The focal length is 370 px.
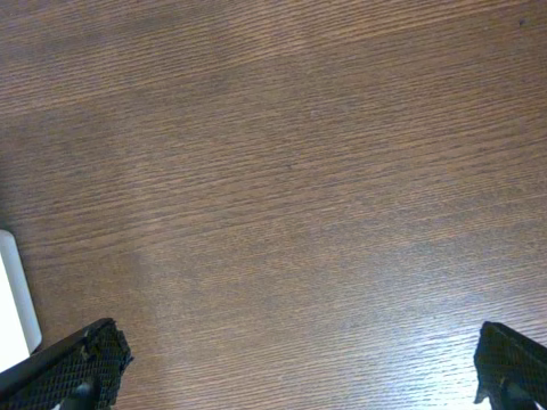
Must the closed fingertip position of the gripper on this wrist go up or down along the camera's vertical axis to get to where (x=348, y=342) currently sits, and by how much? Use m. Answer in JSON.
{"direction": "down", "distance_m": 0.059}

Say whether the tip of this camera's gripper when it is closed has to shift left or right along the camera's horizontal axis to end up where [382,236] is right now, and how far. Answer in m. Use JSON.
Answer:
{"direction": "right", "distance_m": 0.067}

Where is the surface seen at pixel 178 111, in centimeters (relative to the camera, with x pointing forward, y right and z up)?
(25.5, -6.4, 6.4)

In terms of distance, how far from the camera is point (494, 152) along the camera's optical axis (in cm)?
23.6

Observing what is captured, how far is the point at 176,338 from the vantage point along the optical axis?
0.854ft

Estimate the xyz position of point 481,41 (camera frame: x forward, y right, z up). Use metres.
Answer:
(0.235, 0.138, 0.109)

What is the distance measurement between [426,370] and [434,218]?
10.4 cm

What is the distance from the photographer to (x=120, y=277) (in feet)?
0.86

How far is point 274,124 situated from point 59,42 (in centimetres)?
15.9

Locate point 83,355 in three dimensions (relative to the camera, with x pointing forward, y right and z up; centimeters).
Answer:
(8.0, -4.0, -3.2)

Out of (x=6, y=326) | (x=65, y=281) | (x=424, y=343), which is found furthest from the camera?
(x=65, y=281)

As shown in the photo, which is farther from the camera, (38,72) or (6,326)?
(38,72)

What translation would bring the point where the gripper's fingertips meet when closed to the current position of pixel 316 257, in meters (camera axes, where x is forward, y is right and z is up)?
(0.155, 0.023, -0.001)

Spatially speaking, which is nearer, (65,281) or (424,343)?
(424,343)

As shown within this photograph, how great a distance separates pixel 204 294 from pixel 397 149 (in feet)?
0.54

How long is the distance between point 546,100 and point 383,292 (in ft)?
0.55

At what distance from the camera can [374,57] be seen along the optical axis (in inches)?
9.51

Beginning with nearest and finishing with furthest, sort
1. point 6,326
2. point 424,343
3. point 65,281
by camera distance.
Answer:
point 6,326, point 424,343, point 65,281

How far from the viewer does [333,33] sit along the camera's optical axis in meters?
0.24

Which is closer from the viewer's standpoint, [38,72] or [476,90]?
[476,90]

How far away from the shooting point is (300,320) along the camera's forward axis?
0.826 feet

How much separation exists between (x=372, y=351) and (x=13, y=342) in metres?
0.22

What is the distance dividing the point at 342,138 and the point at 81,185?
18.2 centimetres

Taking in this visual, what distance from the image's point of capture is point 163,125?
25.7 centimetres

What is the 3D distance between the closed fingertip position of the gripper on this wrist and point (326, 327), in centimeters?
16.6

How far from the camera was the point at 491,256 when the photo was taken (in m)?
0.24

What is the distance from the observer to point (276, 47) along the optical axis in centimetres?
24.8
